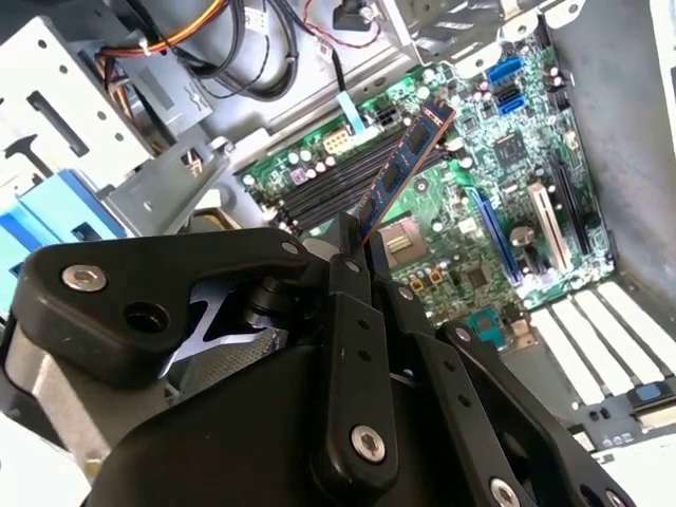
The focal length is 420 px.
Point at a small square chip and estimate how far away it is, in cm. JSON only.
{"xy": [510, 148], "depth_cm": 32.0}
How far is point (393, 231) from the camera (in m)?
0.35
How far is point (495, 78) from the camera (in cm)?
29.2
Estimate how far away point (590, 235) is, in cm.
35.6
